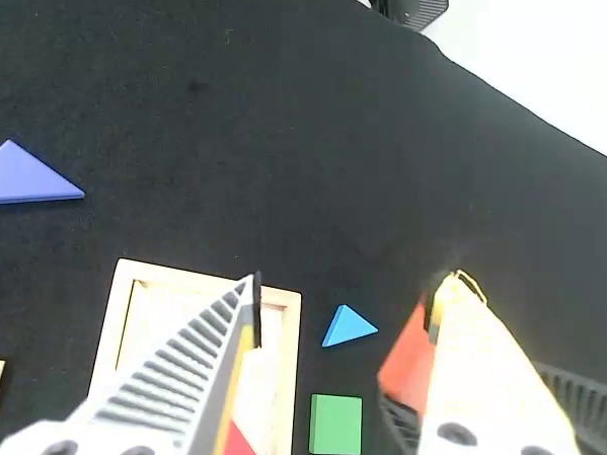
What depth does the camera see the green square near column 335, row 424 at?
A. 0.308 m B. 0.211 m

A.

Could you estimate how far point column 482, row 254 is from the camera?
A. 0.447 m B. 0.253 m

A.

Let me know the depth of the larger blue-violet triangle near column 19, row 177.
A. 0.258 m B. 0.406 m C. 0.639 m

A.

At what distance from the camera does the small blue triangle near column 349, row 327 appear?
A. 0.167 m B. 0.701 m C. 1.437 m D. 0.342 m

D.

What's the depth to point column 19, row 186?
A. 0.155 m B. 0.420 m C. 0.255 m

C.

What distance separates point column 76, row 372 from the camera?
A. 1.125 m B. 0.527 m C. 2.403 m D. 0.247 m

D.

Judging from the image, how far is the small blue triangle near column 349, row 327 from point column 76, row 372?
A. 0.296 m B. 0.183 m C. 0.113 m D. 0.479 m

B.

